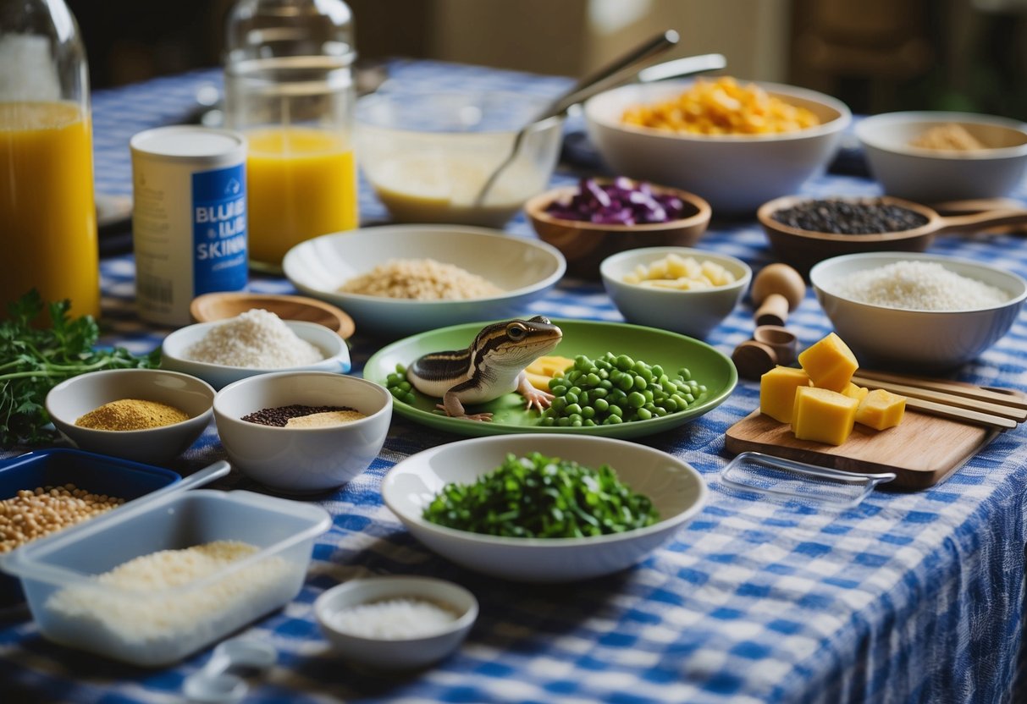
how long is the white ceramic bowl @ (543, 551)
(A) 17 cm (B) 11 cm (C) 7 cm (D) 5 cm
A
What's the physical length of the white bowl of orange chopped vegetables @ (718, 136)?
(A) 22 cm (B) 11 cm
A
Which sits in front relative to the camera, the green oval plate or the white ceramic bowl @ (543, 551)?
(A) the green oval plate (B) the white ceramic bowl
B
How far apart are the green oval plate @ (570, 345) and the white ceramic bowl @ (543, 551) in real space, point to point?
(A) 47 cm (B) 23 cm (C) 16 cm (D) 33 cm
D
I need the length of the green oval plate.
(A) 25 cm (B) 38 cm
A
